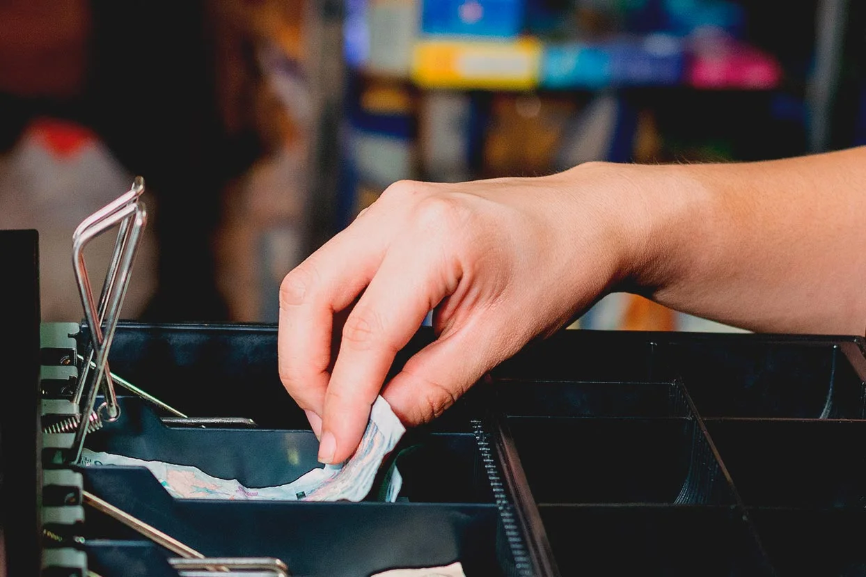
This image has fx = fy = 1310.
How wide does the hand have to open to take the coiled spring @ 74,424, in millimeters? 6 millimeters
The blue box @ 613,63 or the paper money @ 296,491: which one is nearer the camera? the paper money
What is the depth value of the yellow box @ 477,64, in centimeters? 143.0 centimeters
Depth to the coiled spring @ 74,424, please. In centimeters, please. 50.4 centimeters
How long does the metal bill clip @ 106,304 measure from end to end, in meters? 0.108 meters
